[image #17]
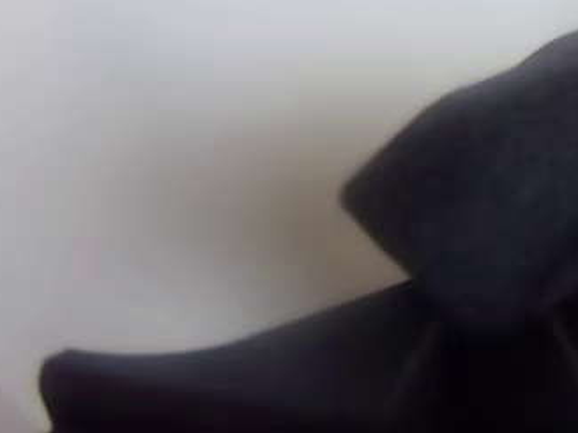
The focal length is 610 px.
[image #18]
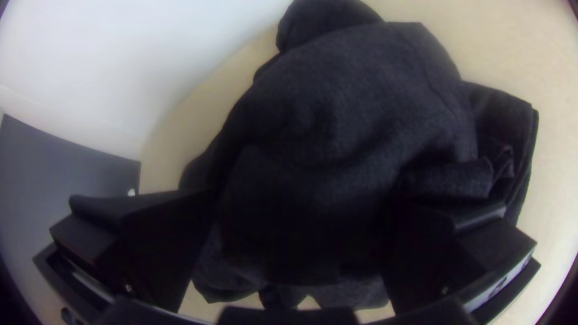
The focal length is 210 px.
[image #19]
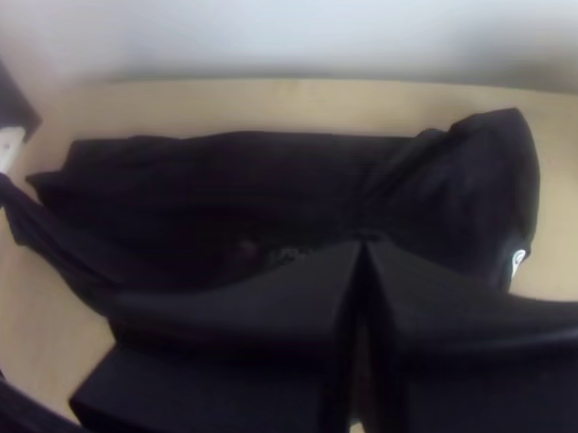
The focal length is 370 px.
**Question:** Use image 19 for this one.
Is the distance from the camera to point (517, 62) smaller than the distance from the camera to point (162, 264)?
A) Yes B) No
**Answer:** B

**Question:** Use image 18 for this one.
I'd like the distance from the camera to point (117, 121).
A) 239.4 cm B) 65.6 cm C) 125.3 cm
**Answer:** B

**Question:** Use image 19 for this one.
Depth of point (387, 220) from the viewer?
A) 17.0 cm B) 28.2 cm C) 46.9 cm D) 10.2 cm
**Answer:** B

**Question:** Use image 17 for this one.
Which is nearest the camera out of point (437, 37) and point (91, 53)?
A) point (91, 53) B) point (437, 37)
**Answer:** B

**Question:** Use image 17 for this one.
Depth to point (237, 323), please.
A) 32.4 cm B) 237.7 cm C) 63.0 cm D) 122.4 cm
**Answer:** C

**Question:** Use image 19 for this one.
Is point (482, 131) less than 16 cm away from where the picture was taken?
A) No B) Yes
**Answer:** A

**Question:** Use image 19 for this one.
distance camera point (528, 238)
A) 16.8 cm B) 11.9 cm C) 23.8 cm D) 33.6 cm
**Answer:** C

